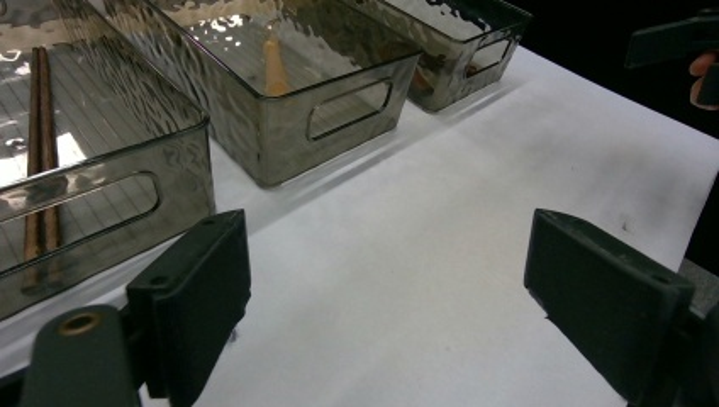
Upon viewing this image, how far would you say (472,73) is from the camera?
37.3 centimetres

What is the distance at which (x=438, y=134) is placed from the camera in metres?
0.350

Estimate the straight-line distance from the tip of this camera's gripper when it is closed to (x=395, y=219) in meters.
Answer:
0.155

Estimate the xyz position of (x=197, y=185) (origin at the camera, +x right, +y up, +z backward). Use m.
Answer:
(-0.092, 0.010, -0.209)

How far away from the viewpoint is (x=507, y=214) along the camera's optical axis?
292 millimetres

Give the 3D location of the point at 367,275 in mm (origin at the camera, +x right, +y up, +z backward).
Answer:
(5, -45, -231)

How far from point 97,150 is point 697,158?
1.935 feet

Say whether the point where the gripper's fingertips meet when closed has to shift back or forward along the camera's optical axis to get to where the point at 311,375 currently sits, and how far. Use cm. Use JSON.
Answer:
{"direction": "forward", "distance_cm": 7.2}

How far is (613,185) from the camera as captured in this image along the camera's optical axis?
347 millimetres

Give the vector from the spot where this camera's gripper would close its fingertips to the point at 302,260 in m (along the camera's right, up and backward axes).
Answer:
(-0.045, -0.028, -0.117)

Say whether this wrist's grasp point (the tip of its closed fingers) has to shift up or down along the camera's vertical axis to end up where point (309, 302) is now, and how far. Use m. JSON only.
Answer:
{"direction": "down", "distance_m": 0.049}

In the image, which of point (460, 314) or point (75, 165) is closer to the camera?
point (75, 165)

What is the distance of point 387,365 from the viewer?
0.196 meters

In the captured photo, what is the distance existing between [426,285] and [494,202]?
0.354 ft

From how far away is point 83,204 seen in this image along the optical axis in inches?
8.87

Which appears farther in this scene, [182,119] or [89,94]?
[89,94]

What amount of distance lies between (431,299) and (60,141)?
0.905 feet

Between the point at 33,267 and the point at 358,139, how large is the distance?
0.721 feet

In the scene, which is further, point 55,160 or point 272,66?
point 272,66

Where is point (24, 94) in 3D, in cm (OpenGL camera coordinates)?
(-25.8, 8.5, -28.2)

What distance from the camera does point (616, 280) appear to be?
69 millimetres

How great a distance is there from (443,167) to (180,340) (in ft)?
0.918

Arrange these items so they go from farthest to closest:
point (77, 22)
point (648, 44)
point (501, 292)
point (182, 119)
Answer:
point (77, 22)
point (648, 44)
point (501, 292)
point (182, 119)

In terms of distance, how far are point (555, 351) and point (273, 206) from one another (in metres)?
0.200

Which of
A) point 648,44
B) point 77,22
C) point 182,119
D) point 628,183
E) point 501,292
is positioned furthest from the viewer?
point 628,183

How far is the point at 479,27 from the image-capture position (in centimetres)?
44.4

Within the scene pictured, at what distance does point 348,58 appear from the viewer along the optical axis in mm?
352
